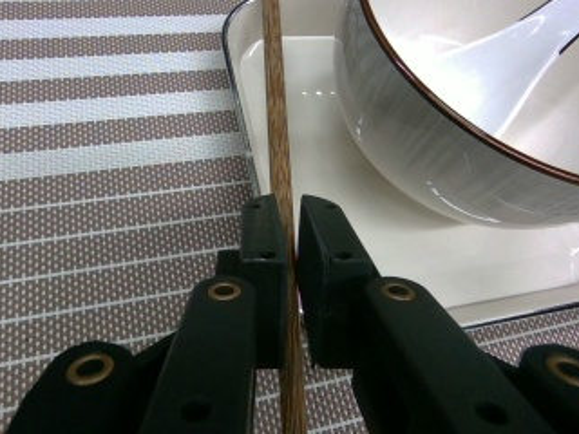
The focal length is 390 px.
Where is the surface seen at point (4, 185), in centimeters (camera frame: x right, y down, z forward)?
(-10.1, -1.1, 12.9)

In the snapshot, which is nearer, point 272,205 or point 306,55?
point 272,205

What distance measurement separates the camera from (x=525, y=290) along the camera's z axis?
159mm

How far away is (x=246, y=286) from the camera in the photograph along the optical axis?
2.89 inches

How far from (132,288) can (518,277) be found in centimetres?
14.5

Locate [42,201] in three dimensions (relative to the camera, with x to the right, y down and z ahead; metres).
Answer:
(-0.087, -0.005, 0.130)

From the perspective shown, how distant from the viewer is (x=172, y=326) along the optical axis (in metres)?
0.12

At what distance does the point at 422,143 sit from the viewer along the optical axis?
0.351 ft

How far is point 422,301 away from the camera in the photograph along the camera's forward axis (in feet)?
0.24

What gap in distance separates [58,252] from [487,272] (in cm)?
15.7

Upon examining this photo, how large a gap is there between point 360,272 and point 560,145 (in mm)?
131

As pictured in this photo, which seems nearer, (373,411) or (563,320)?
(373,411)

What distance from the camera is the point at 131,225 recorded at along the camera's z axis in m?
0.14

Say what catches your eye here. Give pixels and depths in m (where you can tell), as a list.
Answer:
- chopstick (277, 136)
- plate (411, 263): 0.153 m

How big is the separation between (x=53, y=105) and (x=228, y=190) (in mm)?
77

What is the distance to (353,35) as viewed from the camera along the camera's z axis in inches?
4.50

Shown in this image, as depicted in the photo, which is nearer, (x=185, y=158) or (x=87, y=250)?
(x=87, y=250)

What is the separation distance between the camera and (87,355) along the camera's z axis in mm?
57
